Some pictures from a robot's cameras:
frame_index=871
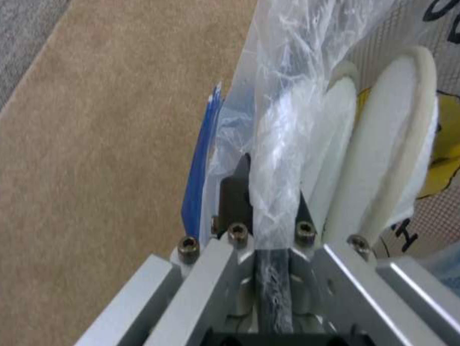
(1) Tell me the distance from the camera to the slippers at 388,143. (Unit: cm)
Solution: 14.3
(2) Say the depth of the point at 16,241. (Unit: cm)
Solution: 35.4
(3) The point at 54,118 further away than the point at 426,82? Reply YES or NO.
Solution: YES
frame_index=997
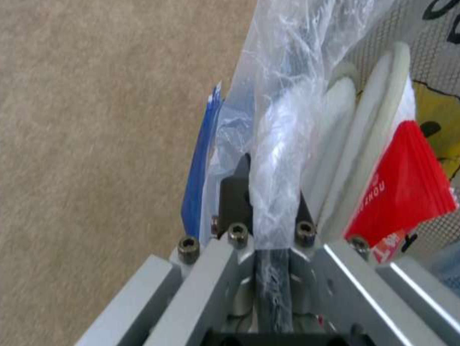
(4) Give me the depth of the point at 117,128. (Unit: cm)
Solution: 43.6
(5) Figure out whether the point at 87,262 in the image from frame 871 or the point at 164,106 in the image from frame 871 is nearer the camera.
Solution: point at 87,262 in the image from frame 871
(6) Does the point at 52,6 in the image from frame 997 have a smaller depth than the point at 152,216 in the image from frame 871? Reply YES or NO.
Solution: NO
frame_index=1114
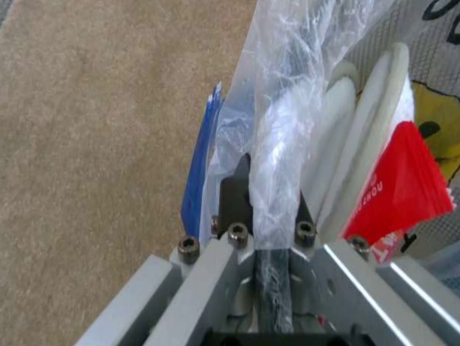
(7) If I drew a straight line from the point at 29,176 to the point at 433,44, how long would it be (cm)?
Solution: 49.3
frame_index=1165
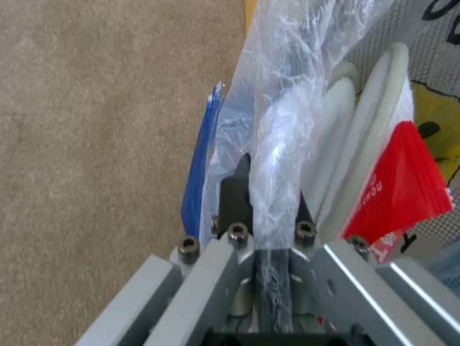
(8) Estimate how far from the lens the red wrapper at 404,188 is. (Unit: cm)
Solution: 11.6
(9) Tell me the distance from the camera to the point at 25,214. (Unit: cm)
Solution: 36.8
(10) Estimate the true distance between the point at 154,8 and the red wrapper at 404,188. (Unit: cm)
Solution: 58.5
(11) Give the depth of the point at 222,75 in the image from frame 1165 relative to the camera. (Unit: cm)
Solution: 53.7
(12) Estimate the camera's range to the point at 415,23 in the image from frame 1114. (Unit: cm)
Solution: 15.4
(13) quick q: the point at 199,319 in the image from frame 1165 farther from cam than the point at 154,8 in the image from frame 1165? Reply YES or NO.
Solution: NO
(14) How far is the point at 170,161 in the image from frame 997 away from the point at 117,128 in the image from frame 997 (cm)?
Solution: 10.4
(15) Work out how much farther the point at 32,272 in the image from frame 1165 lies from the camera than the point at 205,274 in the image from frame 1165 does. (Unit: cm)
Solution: 26.9
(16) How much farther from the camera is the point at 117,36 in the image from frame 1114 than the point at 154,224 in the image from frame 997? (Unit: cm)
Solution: 8.3
